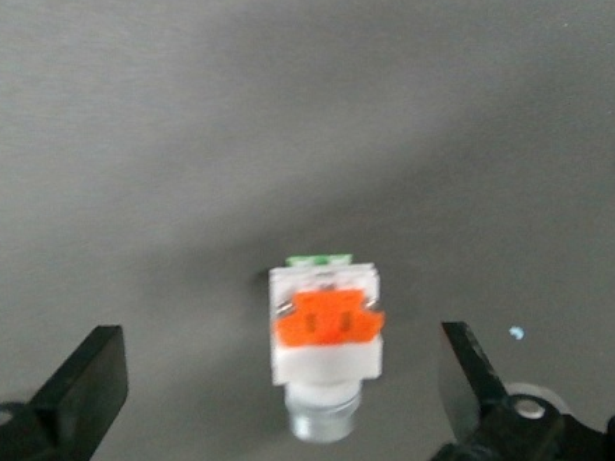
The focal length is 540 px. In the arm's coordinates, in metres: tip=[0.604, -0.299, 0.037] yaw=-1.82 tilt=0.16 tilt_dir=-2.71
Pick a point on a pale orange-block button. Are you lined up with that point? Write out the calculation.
Pale orange-block button: pixel (326, 337)
Where the gripper would land: (283, 333)
Offset right in the picture ≈ 0.015 m
Offset up in the picture ≈ -0.002 m
Picture right, in the arm's axes = (cos(yaw), sin(yaw)) = (cos(-1.82), sin(-1.82)) = (-0.247, -0.969)
Picture up, in the arm's axes = (-sin(yaw), cos(yaw)) = (0.969, -0.247)
Move = offset right * picture right + offset up * picture up = 0.015 * (-0.247, -0.969) + (-0.002) * (0.969, -0.247) = (-0.006, -0.014) m
New position = tip + move = (0.604, -0.299) + (-0.006, -0.014) = (0.598, -0.313) m
Distance to move = sqrt((-0.006)^2 + (-0.014)^2) = 0.015 m
Lined up (within 0.02 m)? 0.015 < 0.02, so yes
